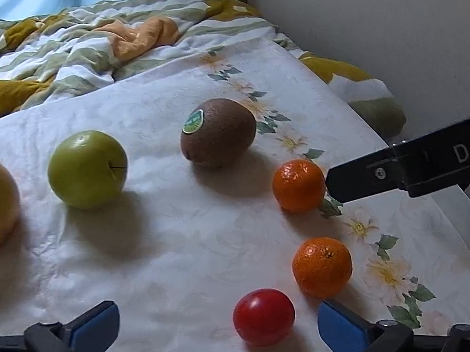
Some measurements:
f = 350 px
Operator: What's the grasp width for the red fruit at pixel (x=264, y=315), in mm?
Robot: 32 mm.
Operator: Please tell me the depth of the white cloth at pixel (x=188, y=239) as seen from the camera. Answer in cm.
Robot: 21.9 cm.
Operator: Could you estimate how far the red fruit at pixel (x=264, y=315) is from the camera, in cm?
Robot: 16.8 cm.
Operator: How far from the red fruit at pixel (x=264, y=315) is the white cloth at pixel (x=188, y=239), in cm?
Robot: 7.5 cm.
